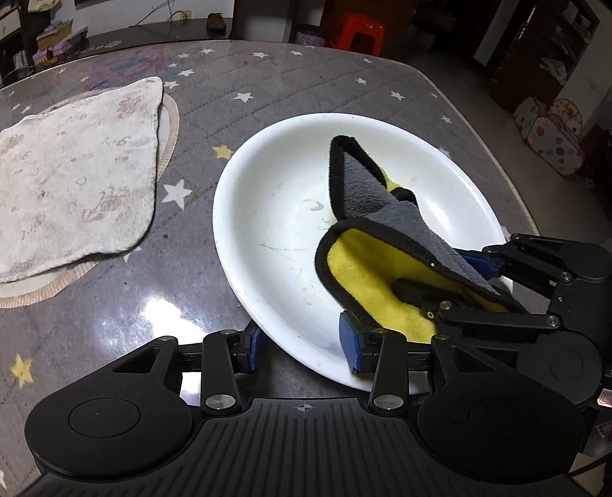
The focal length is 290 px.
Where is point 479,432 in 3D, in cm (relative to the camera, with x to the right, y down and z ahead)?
(3.7, 3.8, 4.3)

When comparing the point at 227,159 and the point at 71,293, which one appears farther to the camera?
the point at 227,159

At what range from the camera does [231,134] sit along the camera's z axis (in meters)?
0.255

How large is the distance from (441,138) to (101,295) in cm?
41.4

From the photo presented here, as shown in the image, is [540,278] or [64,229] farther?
[64,229]

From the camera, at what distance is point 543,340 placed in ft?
0.303

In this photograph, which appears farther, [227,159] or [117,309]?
[227,159]

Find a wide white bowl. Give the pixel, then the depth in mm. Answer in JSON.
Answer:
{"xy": [275, 214], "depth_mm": 204}

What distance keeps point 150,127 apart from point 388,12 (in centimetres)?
230.1

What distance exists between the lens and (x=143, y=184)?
203 mm

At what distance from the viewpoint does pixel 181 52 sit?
1.161ft

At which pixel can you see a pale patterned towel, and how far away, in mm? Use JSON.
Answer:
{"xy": [73, 180], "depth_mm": 197}

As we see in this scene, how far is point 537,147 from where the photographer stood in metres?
2.038

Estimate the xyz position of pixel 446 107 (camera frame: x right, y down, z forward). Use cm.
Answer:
(24.6, -25.2, 40.8)

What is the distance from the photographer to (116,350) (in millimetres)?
139

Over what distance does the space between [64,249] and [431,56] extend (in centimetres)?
410.3

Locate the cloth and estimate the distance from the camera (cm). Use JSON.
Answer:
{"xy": [367, 195], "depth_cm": 17.2}

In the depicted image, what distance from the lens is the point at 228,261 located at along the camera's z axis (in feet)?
0.467

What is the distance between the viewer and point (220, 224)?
0.501ft

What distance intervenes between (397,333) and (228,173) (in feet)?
0.447
